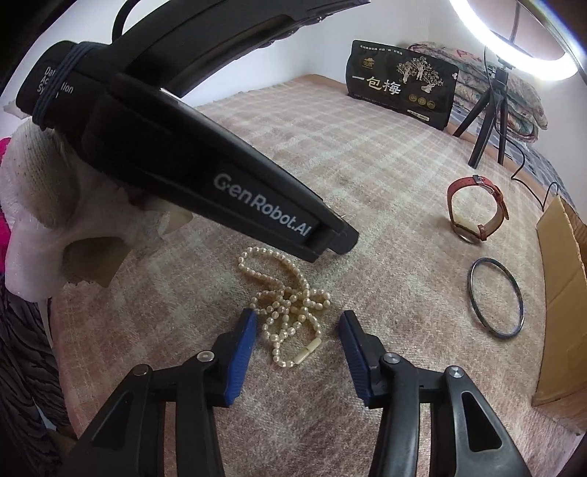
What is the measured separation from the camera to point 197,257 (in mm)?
150

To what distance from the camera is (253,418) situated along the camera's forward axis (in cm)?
8.9

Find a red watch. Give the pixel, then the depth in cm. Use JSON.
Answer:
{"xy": [477, 209], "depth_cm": 18.2}

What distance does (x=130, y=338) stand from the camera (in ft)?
0.367

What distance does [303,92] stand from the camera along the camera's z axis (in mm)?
409

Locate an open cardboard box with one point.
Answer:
[561,293]

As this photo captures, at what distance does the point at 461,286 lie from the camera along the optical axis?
13.0 cm

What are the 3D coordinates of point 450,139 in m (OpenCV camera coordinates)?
(0.286, -0.213, 0.303)

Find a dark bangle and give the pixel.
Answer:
(495,297)

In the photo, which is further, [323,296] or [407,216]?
[407,216]

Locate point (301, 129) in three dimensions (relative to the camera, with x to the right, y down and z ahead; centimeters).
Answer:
(0.8, -16.6, 26.7)

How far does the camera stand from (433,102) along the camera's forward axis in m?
0.298

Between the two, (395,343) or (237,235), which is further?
(237,235)

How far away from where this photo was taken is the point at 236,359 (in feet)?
0.251

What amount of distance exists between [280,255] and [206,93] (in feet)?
1.481

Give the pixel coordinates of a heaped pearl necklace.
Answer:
[286, 306]

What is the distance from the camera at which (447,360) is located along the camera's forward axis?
0.331 ft

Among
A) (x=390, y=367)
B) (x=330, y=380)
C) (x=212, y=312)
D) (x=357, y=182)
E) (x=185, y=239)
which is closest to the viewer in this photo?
(x=390, y=367)

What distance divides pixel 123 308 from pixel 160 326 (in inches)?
1.55

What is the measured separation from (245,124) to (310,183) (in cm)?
17.5

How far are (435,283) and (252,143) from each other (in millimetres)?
239
